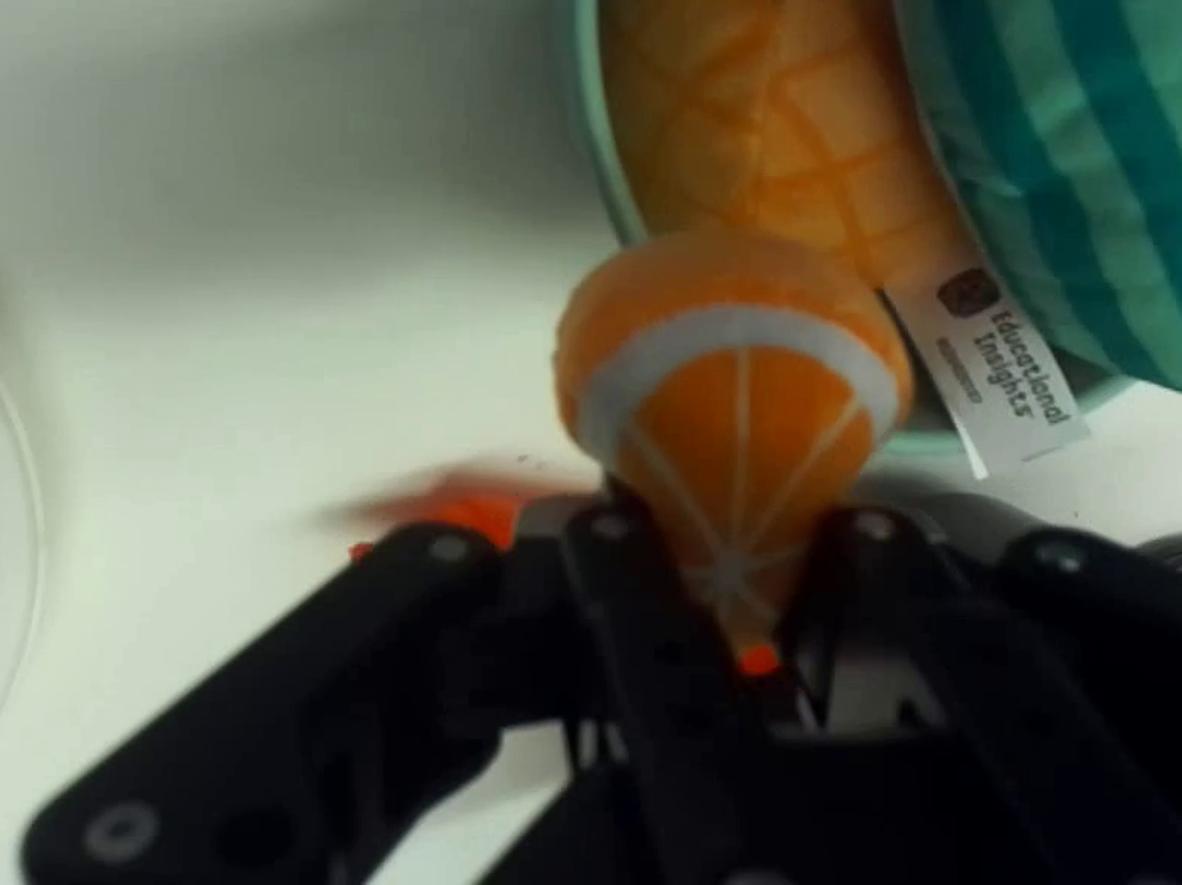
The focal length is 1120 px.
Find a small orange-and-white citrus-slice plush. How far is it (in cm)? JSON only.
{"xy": [735, 385], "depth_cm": 13.7}
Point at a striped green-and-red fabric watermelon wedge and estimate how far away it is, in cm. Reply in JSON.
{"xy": [1123, 110], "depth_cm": 16.3}
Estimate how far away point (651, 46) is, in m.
0.20
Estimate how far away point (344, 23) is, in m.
0.24
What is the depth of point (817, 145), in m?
0.19
